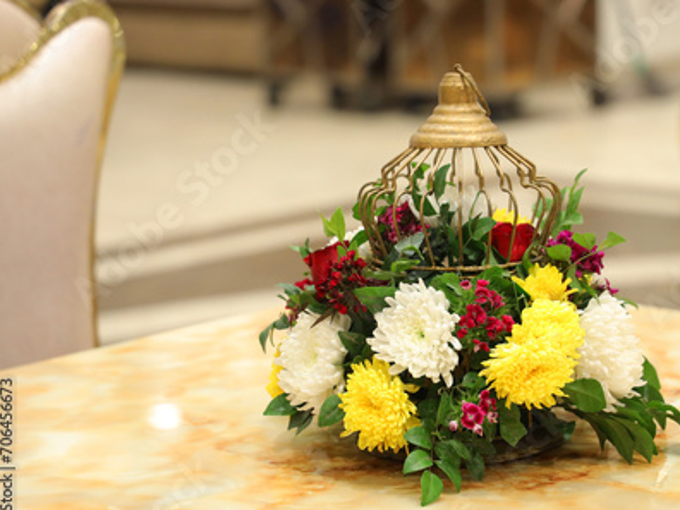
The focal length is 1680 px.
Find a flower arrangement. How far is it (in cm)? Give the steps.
Location: (462, 335)
Endpoints: (287, 311), (655, 370)
Apparent size = √((655 - 287)² + (370 - 311)²) = 373 px
True size ≈ 30.9 cm
Depth = focal length · true size / apparent size = 1680 · 30.9 / 373 = 139.2 cm
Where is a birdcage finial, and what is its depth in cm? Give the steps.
Location: (459, 117)
Endpoints: (447, 146), (474, 81)
Apparent size = √((474 - 447)² + (146 - 81)²) = 70 px
True size ≈ 6.0 cm
Depth = focal length · true size / apparent size = 1680 · 6.0 / 70 = 144.0 cm
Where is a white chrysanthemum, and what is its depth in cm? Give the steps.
Location: (610, 349)
Endpoints: (601, 294), (613, 411)
Apparent size = √((613 - 601)² + (411 - 294)²) = 118 px
True size ≈ 9.7 cm
Depth = focal length · true size / apparent size = 1680 · 9.7 / 118 = 138.1 cm
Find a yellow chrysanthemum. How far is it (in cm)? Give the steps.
Location: (536, 356)
Endpoints: (507, 402), (570, 304)
Apparent size = √((570 - 507)² + (402 - 304)²) = 117 px
True size ≈ 9.4 cm
Depth = focal length · true size / apparent size = 1680 · 9.4 / 117 = 135.0 cm
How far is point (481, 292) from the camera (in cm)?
138.0
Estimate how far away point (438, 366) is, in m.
1.352
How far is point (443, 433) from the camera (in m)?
1.361
